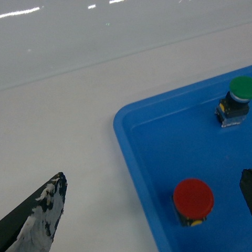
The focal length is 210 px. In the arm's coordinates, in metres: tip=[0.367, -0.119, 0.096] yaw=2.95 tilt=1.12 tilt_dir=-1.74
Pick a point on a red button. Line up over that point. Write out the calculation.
Red button: pixel (194, 199)
Spot straight below the gripper: (153, 233)
Error right in the picture ≈ 0.040 m
Error up in the picture ≈ 0.022 m
Picture right, in the arm's axes = (cos(yaw), sin(yaw)) = (cos(2.95), sin(2.95)) = (-0.982, 0.190)
Picture up, in the arm's axes = (-sin(yaw), cos(yaw)) = (-0.190, -0.982)
Move = error right × picture right + error up × picture up = 0.040 × (-0.982, 0.190) + 0.022 × (-0.190, -0.982) = (-0.043, -0.014) m
New position = tip + move = (0.367, -0.119) + (-0.043, -0.014) = (0.324, -0.133) m
Length of the move = √((-0.043)² + (-0.014)²) = 0.045 m
Lined up before moving (within 0.02 m)? 0.045 ≥ 0.02, so no
